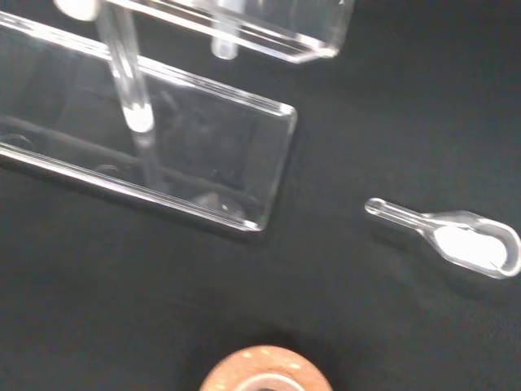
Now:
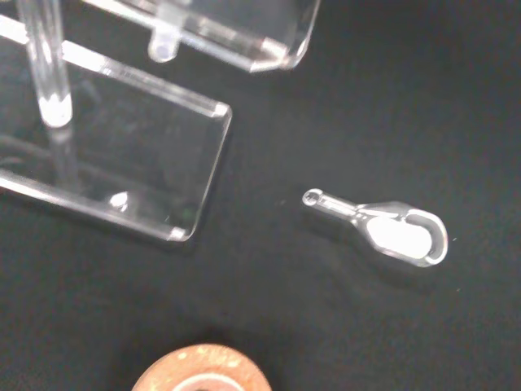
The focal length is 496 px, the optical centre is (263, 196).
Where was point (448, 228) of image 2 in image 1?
out of view
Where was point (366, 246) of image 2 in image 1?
[435, 255]
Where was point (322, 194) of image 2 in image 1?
[385, 203]
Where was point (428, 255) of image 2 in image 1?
[502, 266]
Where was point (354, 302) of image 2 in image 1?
[418, 313]
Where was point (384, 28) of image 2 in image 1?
[457, 33]
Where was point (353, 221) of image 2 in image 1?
[419, 230]
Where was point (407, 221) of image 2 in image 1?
[478, 231]
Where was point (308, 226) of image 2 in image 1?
[372, 234]
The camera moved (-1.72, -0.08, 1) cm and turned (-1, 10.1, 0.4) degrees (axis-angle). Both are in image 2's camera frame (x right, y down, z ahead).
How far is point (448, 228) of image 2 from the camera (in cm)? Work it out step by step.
Same point in image 1: out of view, so can't triangulate
Depth ≈ 36.9 cm
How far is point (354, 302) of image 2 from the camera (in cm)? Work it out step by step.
Same point in image 1: (418, 313)
Lens distortion: small
Without the rotation = (418, 313) rotated by (1, -10.1, -0.4) degrees = (326, 299)
Disparity in x = 326 - 354 = -28 px
Pixels from centre = 326 - 263 = 63 px
Depth = (focal length × move right - pixels from centre × move ahead) / disparity = (496 × (-1.72) - 63 × 1) / (-28) = (-853.12 - 63) / (-28) = -916.12 / (-28) = 32.7 cm
